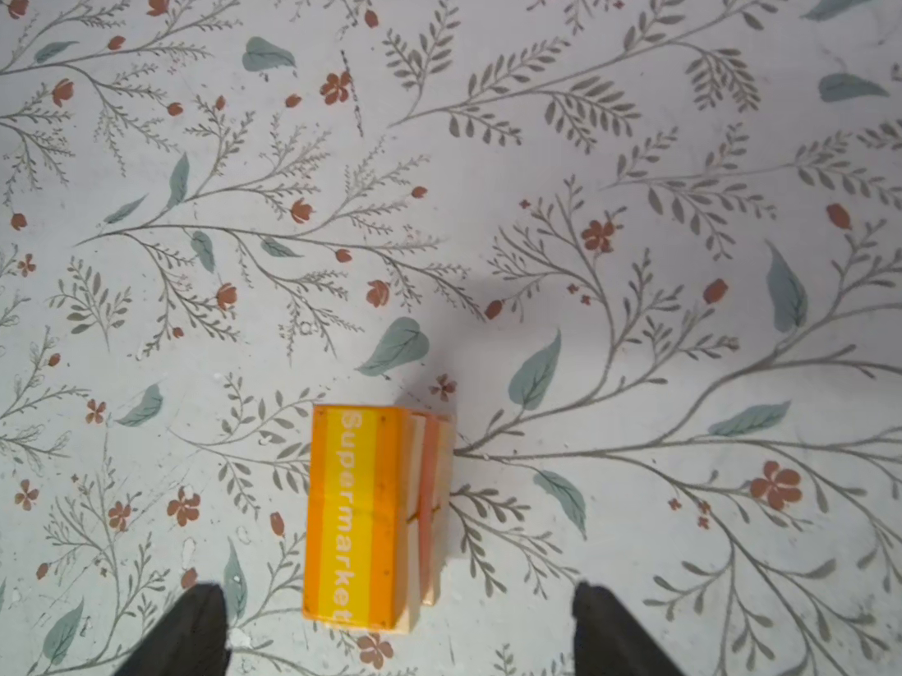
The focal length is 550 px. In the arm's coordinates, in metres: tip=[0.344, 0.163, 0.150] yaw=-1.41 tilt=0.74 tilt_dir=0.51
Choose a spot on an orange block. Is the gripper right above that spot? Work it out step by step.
Orange block: at (357, 508)
Where the gripper would land: (492, 513)
Error right in the image ≈ -0.030 m
Error up in the image ≈ 0.010 m
Image right, in the arm's axes = (cos(yaw), sin(yaw)) = (cos(-1.41), sin(-1.41)) = (0.160, -0.987)
Image up, in the arm's axes = (-sin(yaw), cos(yaw)) = (0.987, 0.160)
Move = error right × image right + error up × image up = -0.030 × (0.160, -0.987) + 0.010 × (0.987, 0.160) = (0.005, 0.031) m
Goal = tip + move = (0.344, 0.163) + (0.005, 0.031) = (0.349, 0.194) m
Distance to move = √(0.005² + 0.031²) = 0.031 m
Lined up (within 0.02 m)? 0.031 ≥ 0.02, so no
